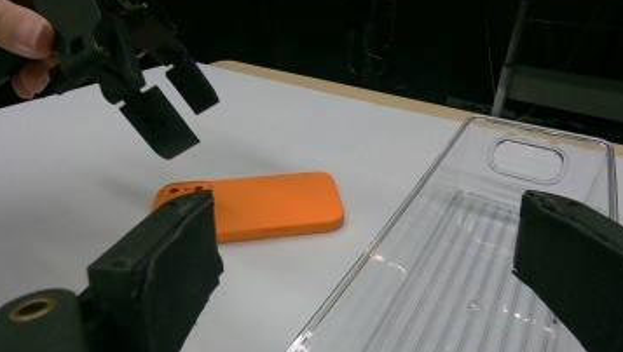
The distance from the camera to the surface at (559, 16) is 57.8 in.
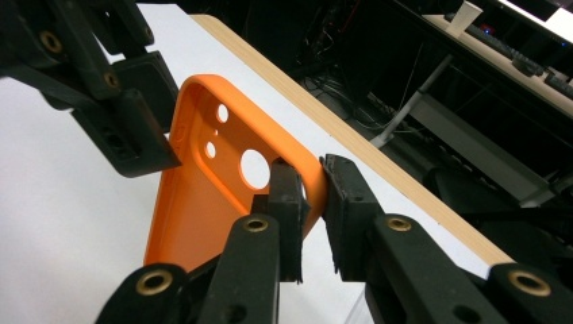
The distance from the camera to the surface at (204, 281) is 2.4 in.
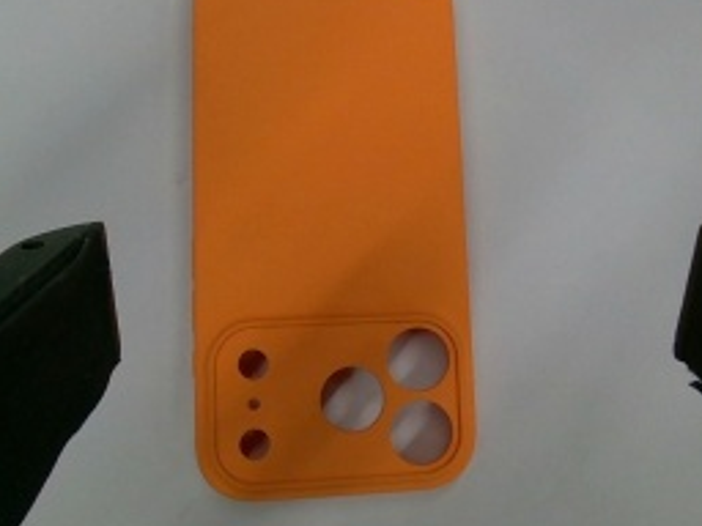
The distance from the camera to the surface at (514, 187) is 7.1 in.
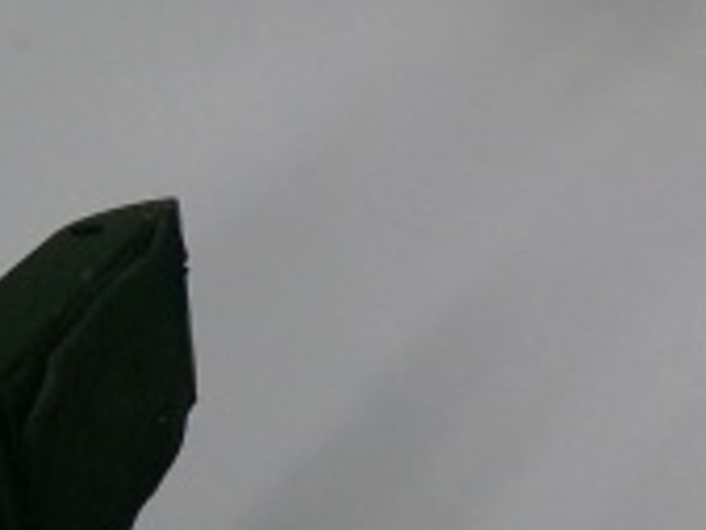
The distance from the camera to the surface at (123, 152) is 11.0 in.
